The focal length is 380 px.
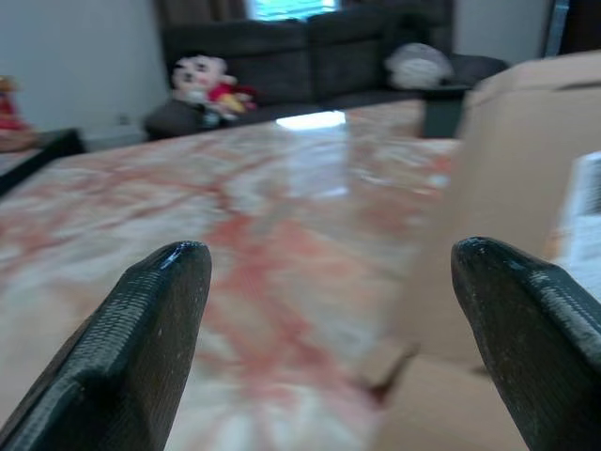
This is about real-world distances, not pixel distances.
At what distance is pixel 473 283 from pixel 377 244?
247 mm

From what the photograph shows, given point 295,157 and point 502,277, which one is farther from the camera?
point 295,157

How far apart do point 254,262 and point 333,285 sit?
7.9 cm

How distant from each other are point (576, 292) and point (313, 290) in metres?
0.234

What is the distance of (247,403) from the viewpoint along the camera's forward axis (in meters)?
0.215

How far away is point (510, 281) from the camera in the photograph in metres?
0.075

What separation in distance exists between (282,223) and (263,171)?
158 mm

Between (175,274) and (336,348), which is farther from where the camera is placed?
(336,348)

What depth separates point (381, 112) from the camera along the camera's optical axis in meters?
0.754

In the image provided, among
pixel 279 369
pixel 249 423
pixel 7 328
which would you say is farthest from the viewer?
pixel 7 328

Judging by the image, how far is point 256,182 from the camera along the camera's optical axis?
0.495 m

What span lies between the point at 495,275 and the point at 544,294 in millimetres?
14

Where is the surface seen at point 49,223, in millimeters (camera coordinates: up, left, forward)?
(1, 319, 473)

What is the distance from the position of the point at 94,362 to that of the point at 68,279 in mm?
356

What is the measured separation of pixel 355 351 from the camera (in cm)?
23.6

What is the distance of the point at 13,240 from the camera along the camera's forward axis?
444 millimetres

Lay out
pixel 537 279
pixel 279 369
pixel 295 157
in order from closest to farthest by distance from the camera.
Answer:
pixel 537 279 < pixel 279 369 < pixel 295 157

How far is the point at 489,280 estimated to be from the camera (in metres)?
0.083

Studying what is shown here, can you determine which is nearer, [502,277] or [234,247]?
[502,277]

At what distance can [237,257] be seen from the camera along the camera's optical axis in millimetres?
347

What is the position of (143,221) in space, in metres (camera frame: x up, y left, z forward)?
(0.003, 0.187, 0.441)

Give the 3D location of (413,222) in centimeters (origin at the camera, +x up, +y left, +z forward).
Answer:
(0.1, -10.4, 36.2)

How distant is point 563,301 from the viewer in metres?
0.065
